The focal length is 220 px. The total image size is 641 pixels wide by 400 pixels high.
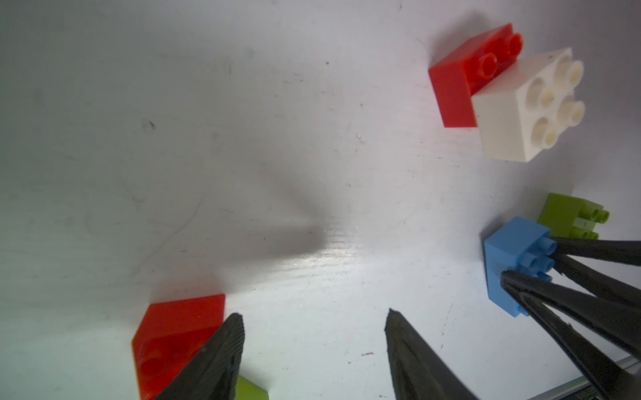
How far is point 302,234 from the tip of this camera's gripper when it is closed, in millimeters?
38

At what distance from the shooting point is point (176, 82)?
0.271ft

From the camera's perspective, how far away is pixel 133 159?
0.084 meters

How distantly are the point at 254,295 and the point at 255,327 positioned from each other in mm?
18

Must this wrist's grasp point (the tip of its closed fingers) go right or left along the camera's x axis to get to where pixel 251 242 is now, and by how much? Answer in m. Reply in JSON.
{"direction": "left", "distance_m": 0.031}

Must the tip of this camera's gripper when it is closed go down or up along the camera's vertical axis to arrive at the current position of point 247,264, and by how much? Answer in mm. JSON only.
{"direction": "up", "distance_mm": 19}

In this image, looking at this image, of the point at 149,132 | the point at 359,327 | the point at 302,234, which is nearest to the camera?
the point at 149,132

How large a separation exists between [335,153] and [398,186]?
4.2 cm

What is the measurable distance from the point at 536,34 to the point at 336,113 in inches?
5.12

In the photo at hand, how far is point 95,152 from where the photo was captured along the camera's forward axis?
80 mm

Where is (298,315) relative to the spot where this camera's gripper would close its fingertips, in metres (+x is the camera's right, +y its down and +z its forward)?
(-0.010, 0.012, 0.031)

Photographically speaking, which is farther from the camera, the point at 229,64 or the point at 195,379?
the point at 229,64

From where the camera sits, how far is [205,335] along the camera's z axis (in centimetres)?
9.0

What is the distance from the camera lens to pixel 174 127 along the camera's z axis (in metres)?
0.086

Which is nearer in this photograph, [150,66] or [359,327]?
[150,66]

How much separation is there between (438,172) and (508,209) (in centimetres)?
7.5

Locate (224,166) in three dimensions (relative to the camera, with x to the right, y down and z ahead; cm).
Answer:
(-3.9, -1.2, 9.5)

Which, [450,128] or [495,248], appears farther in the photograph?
[495,248]

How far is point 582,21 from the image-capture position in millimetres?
136

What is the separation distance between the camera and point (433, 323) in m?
0.165

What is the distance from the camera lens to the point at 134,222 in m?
0.089

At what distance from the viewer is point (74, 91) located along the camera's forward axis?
0.074 meters

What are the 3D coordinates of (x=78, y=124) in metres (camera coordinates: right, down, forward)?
(-0.082, -0.023, 0.077)

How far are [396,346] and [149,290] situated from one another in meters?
0.105

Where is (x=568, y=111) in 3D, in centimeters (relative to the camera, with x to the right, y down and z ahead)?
(10.4, -3.3, 9.2)

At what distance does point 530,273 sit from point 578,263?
3.4 cm

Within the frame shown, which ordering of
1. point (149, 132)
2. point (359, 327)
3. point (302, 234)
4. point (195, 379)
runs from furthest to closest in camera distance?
point (359, 327) → point (302, 234) → point (149, 132) → point (195, 379)
